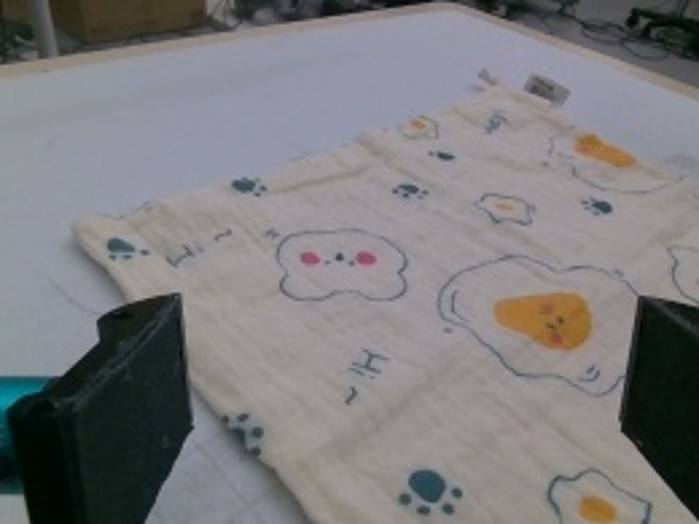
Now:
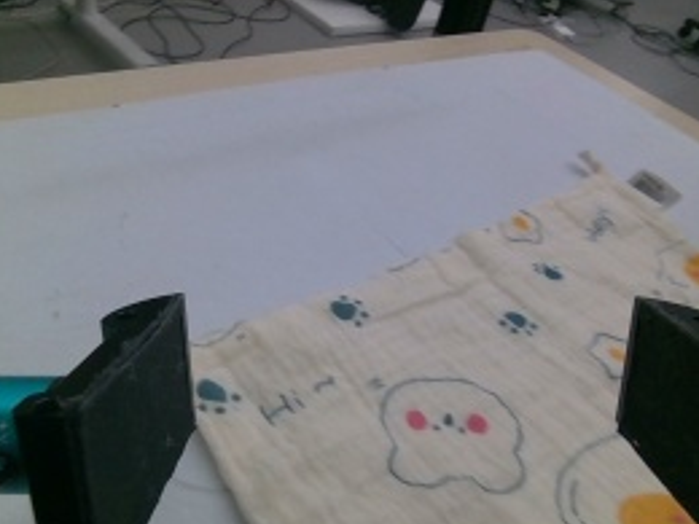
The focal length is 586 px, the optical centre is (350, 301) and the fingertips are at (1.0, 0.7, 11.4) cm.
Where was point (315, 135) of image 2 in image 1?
[229, 78]
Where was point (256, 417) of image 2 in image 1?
[161, 262]
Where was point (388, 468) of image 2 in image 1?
[279, 289]
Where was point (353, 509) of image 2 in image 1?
[245, 314]
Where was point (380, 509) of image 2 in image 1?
[270, 314]
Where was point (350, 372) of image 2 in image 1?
[248, 226]
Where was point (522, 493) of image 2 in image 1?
[404, 299]
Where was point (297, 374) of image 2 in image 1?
[198, 230]
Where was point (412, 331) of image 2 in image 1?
[309, 200]
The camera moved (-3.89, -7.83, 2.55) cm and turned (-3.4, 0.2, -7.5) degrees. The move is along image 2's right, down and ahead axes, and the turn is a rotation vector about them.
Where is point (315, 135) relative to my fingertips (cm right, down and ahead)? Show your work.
Same point in image 1: (229, 78)
Lens distortion: small
Without the rotation = (229, 78) rotated by (3.4, -0.2, 7.5) degrees = (257, 23)
Parallax in y = 23 − 135 = -112 px
Pixels from centre = 23 − 301 = -278 px
Depth = (focal length × move down − pixels from centre × move ahead) / parallax = (586 × (-7.83) − (-278) × 2.55) / (-112) = (-4588.38 − (-708.9)) / (-112) = -3879.48 / (-112) = 34.6 cm
Right of the camera = (x − centre x) × depth / focal length = (315 − 350) × 34.6 / 586 = -2.1 cm
Down from the camera = (y − centre y) × depth / focal length = (135 − 301) × 34.6 / 586 = -9.8 cm
Offset = (right, down, depth) − fingertips = (-2.1, -9.8, 34.6) − (1.0, 0.7, 11.4) = (-3.1, -10.5, 23.2) cm
If I closed now, would that point be between the fingertips? no
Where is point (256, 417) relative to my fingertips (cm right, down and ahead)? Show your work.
Same point in image 1: (161, 262)
Lens distortion: small
Without the rotation = (161, 262) rotated by (3.4, -0.2, 7.5) degrees = (166, 202)
Parallax in y = 202 − 417 = -215 px
Pixels from centre = 202 − 301 = -99 px
Depth = (focal length × move down − pixels from centre × move ahead) / parallax = (586 × (-7.83) − (-99) × 2.55) / (-215) = (-4588.38 − (-252.45)) / (-215) = -4335.93 / (-215) = 20.2 cm
Right of the camera = (x − centre x) × depth / focal length = (256 − 350) × 20.2 / 586 = -3.2 cm
Down from the camera = (y − centre y) × depth / focal length = (417 − 301) × 20.2 / 586 = 4.0 cm
Offset = (right, down, depth) − fingertips = (-3.2, 4.0, 20.2) − (1.0, 0.7, 11.4) = (-4.2, 3.3, 8.8) cm
If I closed now, would that point be between the fingertips? no
